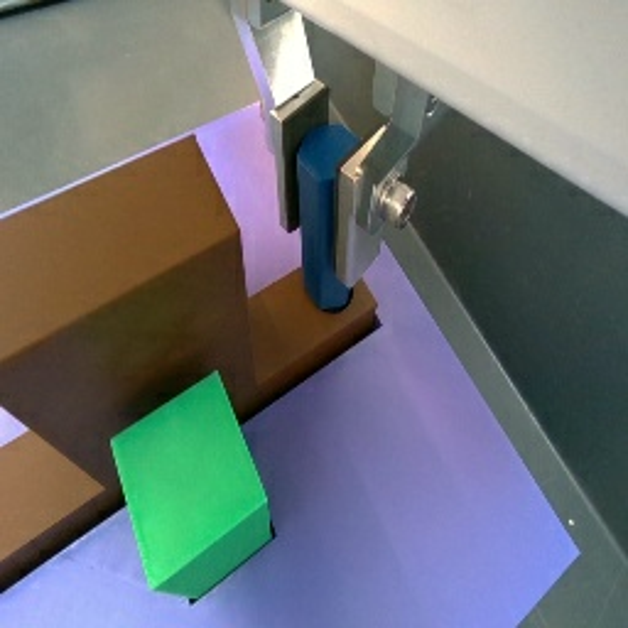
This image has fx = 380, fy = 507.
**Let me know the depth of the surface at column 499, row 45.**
6.1 centimeters

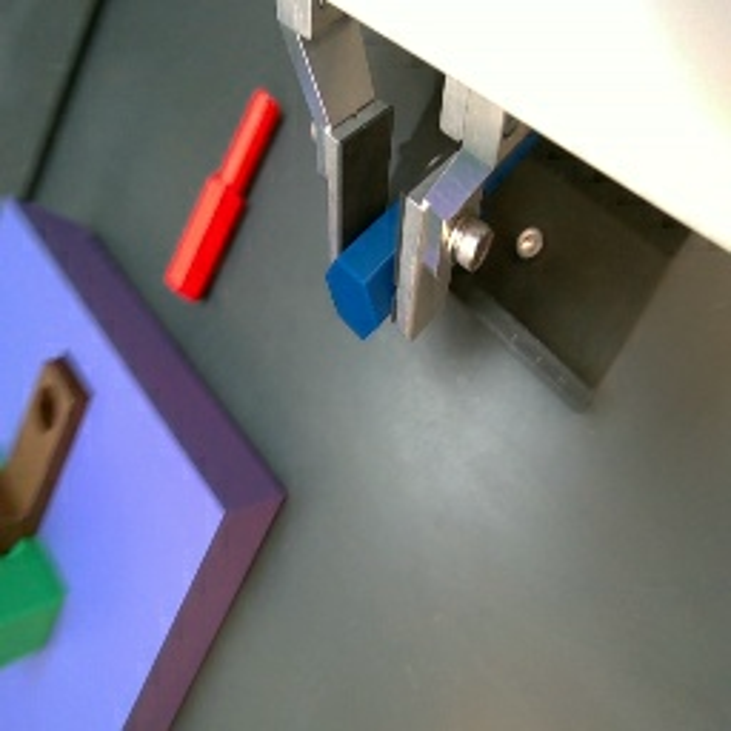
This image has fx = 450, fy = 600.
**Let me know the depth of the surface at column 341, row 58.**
12.4 centimeters

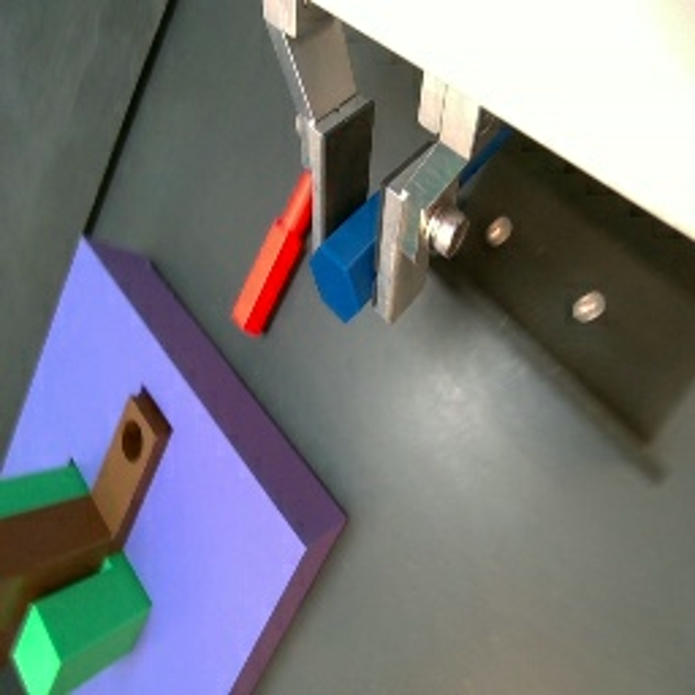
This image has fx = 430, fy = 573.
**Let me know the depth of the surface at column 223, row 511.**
23.5 centimeters

